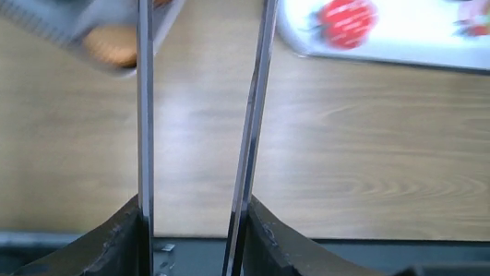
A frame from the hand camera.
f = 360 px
Input: Assess: does a 3 inches forward motion of the gripper take the fingertips past the container near (x=2, y=11)?
Output: Nope.
Input: If the container near (x=2, y=11) were picked up and set down at the tray near (x=398, y=44), which way would it have moved across the image: left or right?
Output: right
Input: Would the gripper's fingertips pass the tray near (x=398, y=44) on a forward move of 18 inches?
Output: Yep.
